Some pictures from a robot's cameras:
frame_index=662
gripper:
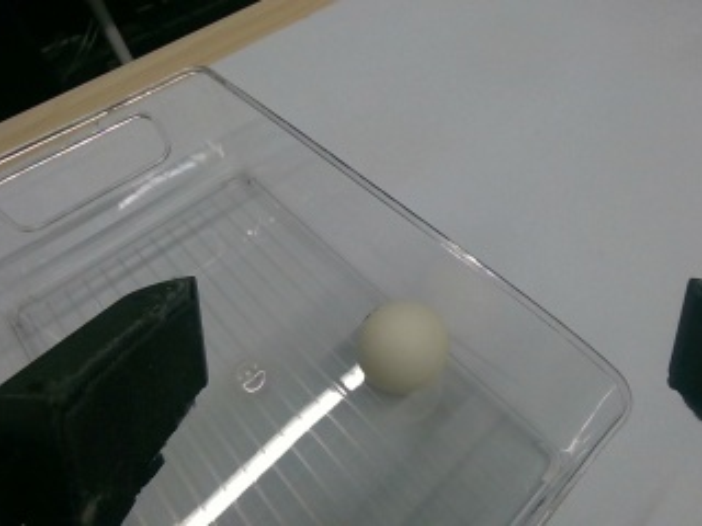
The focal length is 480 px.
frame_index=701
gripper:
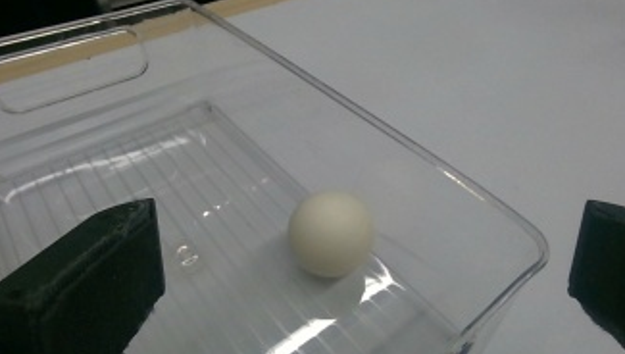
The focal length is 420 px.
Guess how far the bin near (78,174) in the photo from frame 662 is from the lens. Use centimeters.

34.0

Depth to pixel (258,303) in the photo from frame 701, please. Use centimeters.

20.7

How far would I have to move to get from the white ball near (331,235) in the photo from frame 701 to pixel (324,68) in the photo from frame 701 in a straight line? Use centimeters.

23.0

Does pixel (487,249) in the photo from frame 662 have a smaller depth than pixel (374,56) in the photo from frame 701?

Yes.

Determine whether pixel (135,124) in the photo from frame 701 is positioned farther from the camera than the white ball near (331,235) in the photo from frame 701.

Yes.

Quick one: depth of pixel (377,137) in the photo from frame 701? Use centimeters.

18.1

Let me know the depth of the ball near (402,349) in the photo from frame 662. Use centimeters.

20.5

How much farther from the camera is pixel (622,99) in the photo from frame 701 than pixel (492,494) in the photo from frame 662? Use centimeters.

14.2

